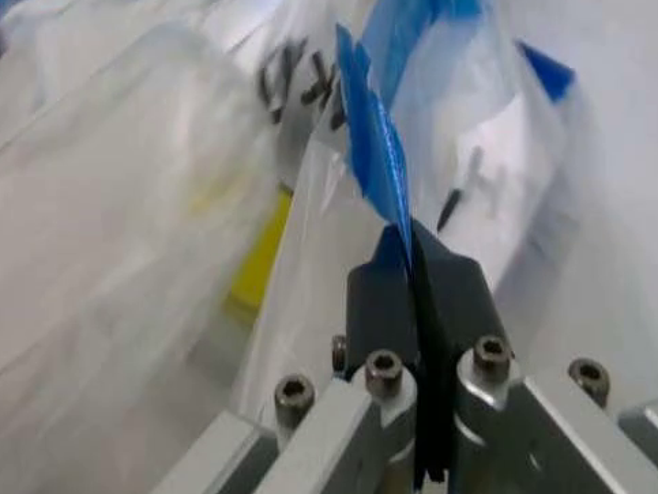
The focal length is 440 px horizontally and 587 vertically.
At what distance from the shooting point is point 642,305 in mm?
306

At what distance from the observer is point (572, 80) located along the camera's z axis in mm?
293

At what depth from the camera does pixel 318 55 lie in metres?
0.337

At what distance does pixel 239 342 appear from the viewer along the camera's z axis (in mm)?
402

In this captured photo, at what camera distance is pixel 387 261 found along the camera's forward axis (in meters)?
0.116

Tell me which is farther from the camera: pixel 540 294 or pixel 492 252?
pixel 540 294

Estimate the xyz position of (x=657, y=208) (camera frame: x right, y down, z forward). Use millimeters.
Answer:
(233, -20, 296)

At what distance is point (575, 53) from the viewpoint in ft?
1.003

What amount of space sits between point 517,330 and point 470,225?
0.124 m

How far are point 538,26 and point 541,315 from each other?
0.163 metres

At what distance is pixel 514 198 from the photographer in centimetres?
25.4

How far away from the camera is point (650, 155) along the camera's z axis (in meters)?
0.294

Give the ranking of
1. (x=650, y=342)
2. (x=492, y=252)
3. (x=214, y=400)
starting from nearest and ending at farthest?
(x=492, y=252), (x=650, y=342), (x=214, y=400)

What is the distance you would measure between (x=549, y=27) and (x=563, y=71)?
0.111 feet

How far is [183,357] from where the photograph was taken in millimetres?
401

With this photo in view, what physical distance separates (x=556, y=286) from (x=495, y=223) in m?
0.112

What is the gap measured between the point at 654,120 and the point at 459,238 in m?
0.167

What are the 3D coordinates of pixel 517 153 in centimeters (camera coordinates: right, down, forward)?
(11.2, -4.2, 25.7)

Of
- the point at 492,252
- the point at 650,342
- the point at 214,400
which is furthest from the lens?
the point at 214,400

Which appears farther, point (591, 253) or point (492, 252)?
point (591, 253)

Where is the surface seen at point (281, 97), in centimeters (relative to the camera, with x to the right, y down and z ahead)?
(-3.6, -8.6, 34.0)

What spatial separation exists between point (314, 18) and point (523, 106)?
159 mm
